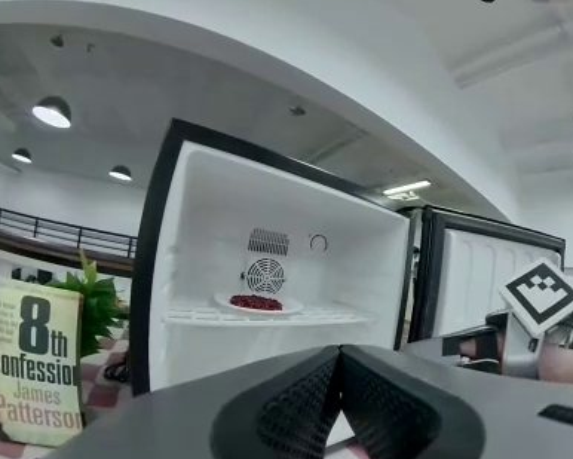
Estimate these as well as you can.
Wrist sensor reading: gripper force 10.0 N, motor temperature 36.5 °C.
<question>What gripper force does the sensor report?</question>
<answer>The reported gripper force is 10.0 N.</answer>
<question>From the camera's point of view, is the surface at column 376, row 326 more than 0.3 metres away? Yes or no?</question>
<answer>yes</answer>
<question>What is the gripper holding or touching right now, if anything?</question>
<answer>The gripper isn't holding anything that can be seen.</answer>
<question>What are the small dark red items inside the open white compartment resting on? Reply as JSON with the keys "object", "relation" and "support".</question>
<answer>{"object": "small dark red items", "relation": "on", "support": "white plate"}</answer>
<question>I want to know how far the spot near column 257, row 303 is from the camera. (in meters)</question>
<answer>0.36 metres</answer>
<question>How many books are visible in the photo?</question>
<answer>One book.</answer>
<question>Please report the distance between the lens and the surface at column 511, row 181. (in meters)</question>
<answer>2.57 metres</answer>
